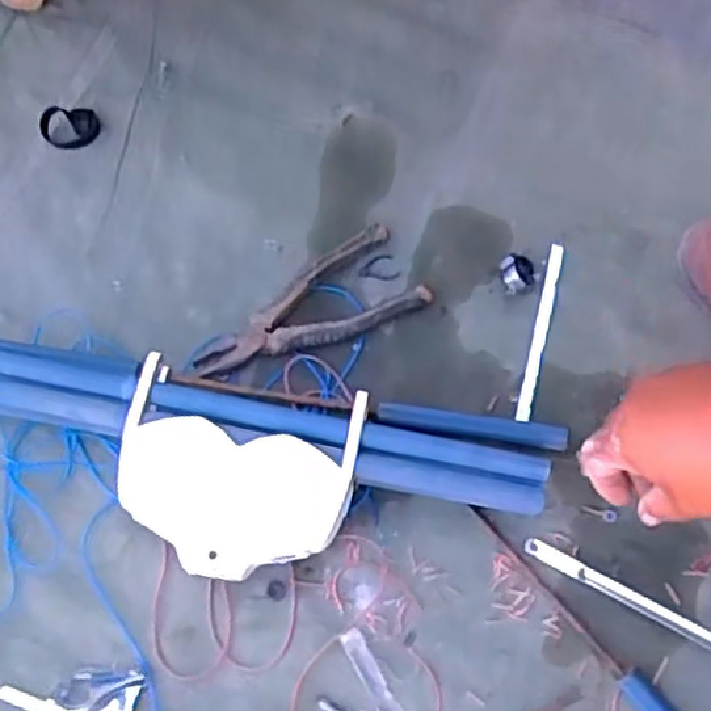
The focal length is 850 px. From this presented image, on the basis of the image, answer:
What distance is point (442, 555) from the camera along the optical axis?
551 millimetres

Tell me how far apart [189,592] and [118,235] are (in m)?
0.254

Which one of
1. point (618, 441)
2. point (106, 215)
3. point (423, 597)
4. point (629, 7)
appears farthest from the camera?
point (629, 7)

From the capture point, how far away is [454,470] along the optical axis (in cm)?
51.7

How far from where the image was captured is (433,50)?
0.645 m

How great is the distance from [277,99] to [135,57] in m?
0.113

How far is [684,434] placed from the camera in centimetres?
43.9

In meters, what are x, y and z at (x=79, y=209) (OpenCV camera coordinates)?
(-0.199, -0.105, 0.619)

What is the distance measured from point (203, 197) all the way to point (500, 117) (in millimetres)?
227

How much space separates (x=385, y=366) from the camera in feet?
1.926

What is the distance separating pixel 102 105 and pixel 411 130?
23.1 cm

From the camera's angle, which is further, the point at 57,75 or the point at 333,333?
the point at 57,75

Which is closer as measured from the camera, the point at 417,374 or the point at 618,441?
the point at 618,441

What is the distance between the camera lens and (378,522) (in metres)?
0.555

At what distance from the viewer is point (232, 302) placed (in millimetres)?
594

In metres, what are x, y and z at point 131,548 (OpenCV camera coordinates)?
(-0.143, 0.124, 0.547)

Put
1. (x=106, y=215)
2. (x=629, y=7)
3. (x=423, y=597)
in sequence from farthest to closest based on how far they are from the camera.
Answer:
(x=629, y=7) → (x=106, y=215) → (x=423, y=597)

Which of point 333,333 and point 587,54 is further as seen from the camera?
point 587,54

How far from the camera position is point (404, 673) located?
523 mm

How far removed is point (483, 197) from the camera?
0.623 metres

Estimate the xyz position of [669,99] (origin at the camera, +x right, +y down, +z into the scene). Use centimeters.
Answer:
(23.9, -19.5, 64.5)

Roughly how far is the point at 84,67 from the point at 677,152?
1.476ft

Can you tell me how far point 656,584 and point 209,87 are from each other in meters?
0.479
